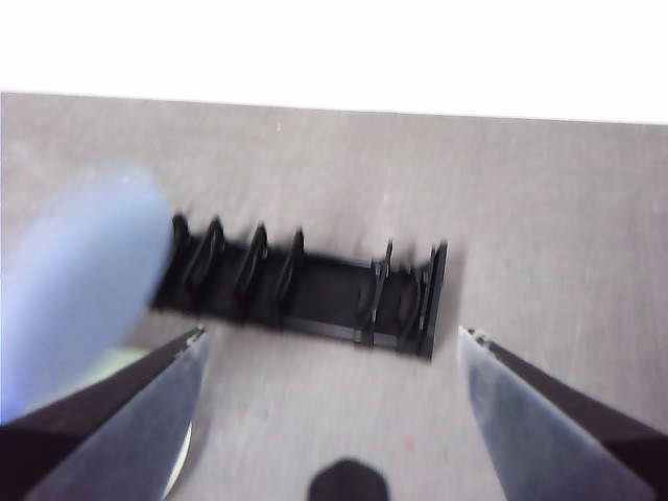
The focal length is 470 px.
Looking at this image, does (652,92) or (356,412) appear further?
(652,92)

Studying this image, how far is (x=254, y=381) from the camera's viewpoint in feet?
1.790

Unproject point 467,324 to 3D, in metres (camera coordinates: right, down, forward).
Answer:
(0.148, 0.089, 0.559)

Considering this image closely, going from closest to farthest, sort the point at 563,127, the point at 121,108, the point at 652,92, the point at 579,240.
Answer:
the point at 579,240 → the point at 652,92 → the point at 563,127 → the point at 121,108

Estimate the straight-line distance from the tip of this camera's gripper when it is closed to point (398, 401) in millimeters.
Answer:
421

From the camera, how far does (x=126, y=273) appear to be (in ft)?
1.294

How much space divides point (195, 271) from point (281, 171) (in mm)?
220

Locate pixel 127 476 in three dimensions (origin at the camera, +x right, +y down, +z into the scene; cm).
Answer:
(-4.0, 4.3, 8.8)

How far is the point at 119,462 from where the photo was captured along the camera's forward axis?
85 mm

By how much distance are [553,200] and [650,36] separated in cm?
23.1

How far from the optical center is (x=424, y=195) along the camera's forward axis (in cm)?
67.5

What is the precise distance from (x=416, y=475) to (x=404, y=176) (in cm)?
40.4

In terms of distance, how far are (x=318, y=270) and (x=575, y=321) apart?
1.023 feet

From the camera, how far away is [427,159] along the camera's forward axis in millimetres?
713

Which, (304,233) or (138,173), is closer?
(304,233)

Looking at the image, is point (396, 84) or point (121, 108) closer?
point (396, 84)

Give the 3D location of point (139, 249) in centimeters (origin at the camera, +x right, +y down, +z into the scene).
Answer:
(-17.6, 0.1, 41.0)

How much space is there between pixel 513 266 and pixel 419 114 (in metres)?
0.313

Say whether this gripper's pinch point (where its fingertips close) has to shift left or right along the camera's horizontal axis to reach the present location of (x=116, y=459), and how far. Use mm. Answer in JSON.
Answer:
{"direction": "left", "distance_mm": 41}

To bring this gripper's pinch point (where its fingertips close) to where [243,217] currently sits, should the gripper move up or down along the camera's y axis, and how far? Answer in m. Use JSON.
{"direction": "up", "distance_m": 0.075}

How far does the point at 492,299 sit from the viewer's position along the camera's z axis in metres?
0.573

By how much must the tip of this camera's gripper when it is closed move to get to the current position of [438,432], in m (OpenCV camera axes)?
(0.100, 0.163, 0.371)

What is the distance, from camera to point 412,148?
2.393 ft

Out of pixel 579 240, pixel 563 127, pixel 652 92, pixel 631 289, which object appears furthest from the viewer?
pixel 563 127

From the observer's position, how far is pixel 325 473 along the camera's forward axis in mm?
483

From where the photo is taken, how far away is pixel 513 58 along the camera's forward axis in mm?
657

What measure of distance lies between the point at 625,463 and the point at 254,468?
19.06 inches
